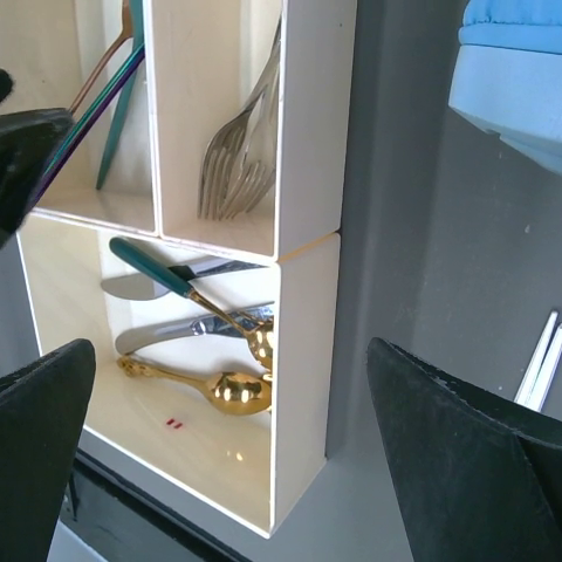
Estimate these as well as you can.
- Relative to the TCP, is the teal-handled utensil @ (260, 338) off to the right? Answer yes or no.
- yes
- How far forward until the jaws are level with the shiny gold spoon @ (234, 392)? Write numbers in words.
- seventy-one millimetres
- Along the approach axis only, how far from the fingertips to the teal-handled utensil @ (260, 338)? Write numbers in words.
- eighty-six millimetres
